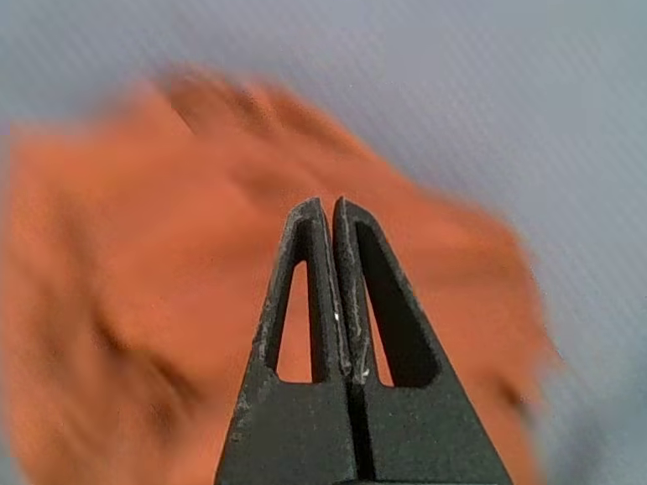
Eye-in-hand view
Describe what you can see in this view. My dark gripper fingers point into the view from the bottom, with their tips close together. Beyond them is a crumpled piece of orange fabric lying on a pale grey-blue surface.
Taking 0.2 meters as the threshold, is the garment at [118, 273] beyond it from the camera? yep
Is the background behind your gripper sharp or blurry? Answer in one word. Blurry
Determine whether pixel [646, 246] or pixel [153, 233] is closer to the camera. pixel [153, 233]
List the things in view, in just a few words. Gripper fingers, orange cloth, grey-blue surface
